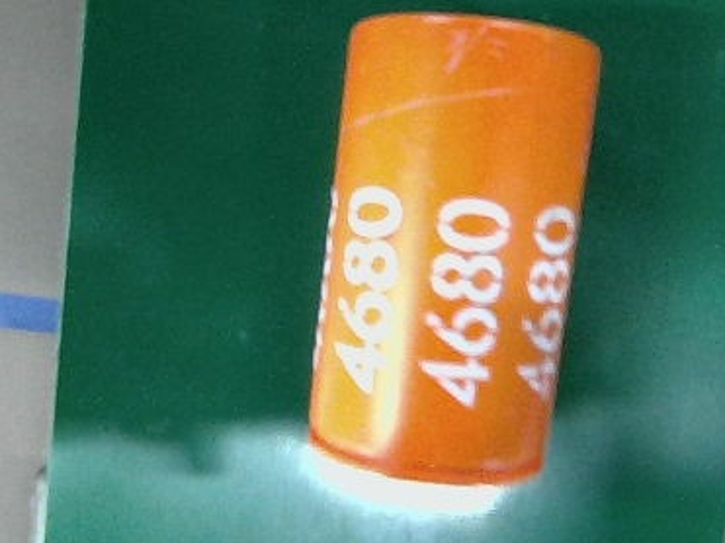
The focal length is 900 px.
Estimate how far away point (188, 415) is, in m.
0.192
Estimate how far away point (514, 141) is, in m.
0.154
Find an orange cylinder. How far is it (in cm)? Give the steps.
Pixel: (466, 108)
Opposite edges: (426, 478), (478, 16)
Size in the image = sqrt((478 - 426)^2 + (478 - 16)^2) = 465 px
Physical size: about 8.0 cm
Depth = focal length * physical size / size in the image = 900 * 8.0 / 465 = 15.5 cm
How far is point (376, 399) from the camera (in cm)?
15.9
